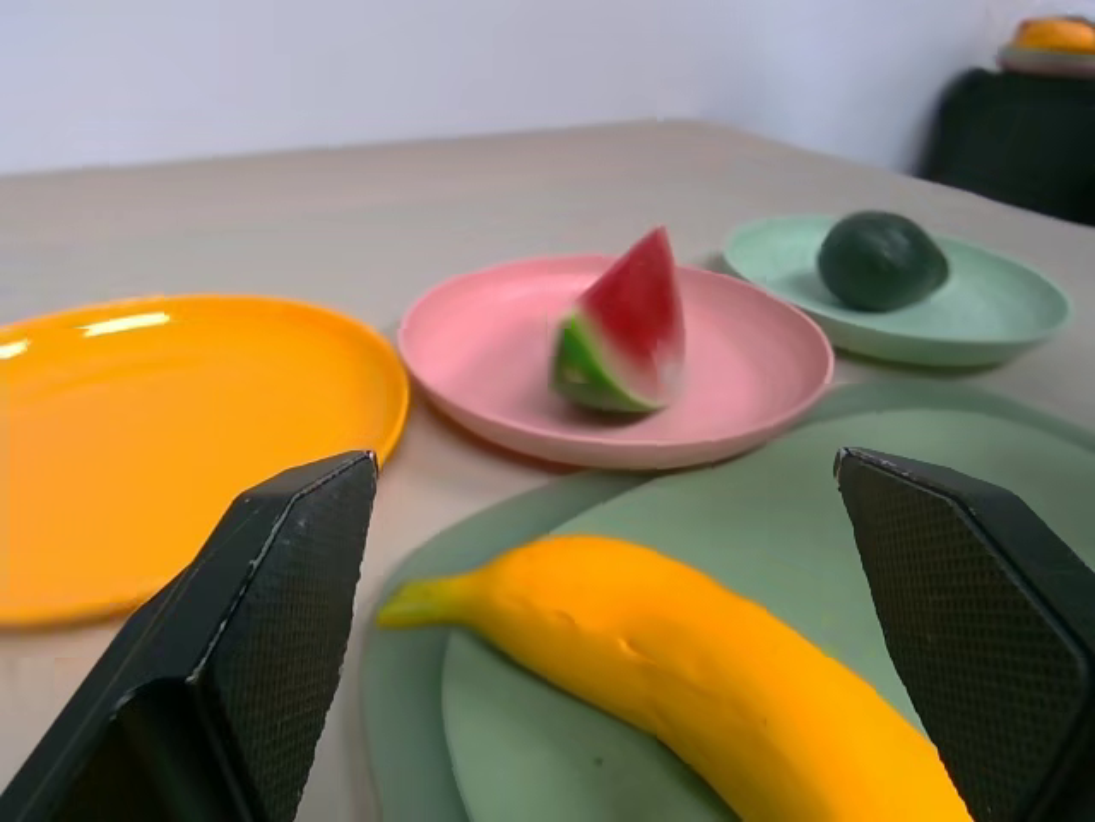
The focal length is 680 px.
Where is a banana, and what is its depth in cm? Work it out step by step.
Position in the image: (613, 620)
Edges: (660, 740), (737, 596)
Apparent size = √((737 − 660)² + (740 − 596)²) = 163 px
Physical size ≈ 3.7 cm
Distance from the camera = focal length × physical size / apparent size = 680 × 3.7 / 163 = 15.4 cm
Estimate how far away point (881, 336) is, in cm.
33.6
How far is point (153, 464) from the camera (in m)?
0.253
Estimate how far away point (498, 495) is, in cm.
24.4
